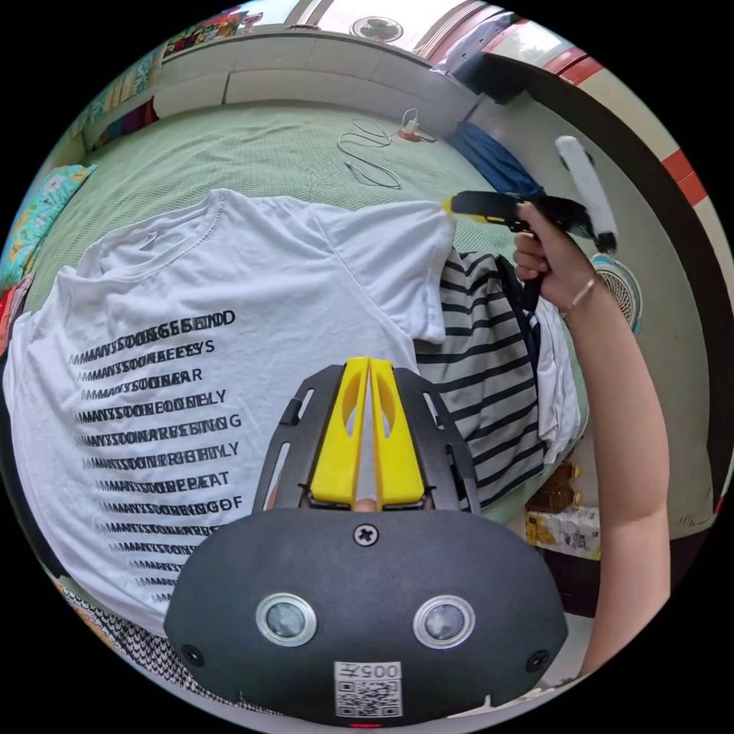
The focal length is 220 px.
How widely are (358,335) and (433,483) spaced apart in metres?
0.191

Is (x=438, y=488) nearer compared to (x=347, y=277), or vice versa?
(x=438, y=488)

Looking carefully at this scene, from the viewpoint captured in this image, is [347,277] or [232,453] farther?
[347,277]

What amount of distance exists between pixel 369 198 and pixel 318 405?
0.449m

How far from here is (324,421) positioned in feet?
0.277

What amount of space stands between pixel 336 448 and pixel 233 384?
191 mm

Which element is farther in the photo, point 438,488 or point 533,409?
point 533,409

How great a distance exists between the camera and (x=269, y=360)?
0.738 ft

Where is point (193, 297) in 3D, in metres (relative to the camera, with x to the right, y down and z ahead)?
(-0.215, -0.090, 0.200)

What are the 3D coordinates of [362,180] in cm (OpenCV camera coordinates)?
(-1.8, -43.8, 38.1)

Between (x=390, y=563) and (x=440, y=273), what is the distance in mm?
331

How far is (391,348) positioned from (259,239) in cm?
23.8

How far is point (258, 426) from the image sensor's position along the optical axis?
0.682 ft

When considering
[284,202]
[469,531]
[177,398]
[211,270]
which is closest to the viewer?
[469,531]

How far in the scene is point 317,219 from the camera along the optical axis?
0.892 feet

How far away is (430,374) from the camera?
0.263 m

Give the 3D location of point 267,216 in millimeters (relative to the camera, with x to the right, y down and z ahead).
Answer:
(-152, -228, 248)

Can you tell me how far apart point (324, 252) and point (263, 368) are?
0.169 meters

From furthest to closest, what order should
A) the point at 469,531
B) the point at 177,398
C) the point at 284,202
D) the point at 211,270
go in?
the point at 284,202 > the point at 211,270 > the point at 177,398 > the point at 469,531

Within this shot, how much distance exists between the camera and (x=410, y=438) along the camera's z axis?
0.081 m

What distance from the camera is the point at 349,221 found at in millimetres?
278

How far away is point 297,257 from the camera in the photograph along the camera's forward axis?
249 mm

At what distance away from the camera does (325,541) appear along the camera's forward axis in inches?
1.74
